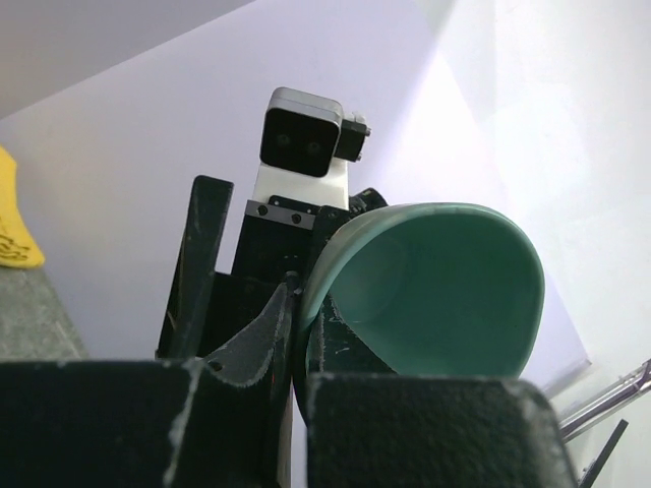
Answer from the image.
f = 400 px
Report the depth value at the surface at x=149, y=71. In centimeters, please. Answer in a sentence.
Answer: The photo places the surface at x=149, y=71 at a depth of 76.2 cm.
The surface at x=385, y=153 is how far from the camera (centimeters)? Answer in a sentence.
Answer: The z-distance from the camera to the surface at x=385, y=153 is 78.8 cm.
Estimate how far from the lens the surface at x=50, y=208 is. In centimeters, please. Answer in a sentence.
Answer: In this image, the depth of the surface at x=50, y=208 is roughly 72.5 cm.
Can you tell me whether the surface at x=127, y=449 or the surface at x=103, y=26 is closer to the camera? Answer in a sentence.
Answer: Between the surface at x=127, y=449 and the surface at x=103, y=26, the one closer to the camera is the surface at x=127, y=449.
